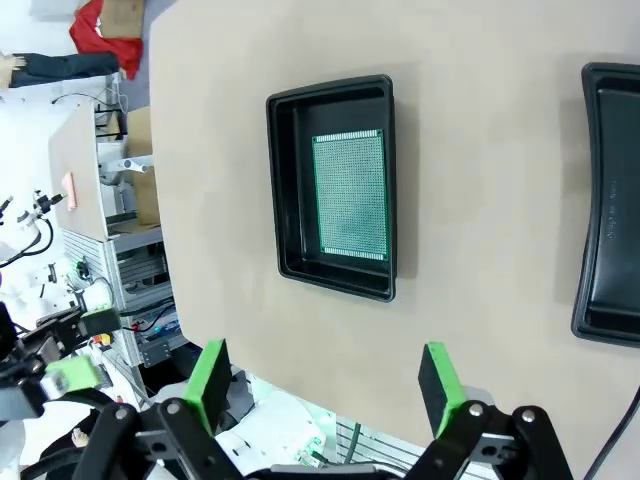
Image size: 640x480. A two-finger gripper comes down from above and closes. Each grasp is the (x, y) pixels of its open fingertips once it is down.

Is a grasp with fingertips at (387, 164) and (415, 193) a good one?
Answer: No

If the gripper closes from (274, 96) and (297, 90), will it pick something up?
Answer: No

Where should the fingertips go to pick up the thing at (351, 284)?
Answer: [[383, 178], [420, 178]]

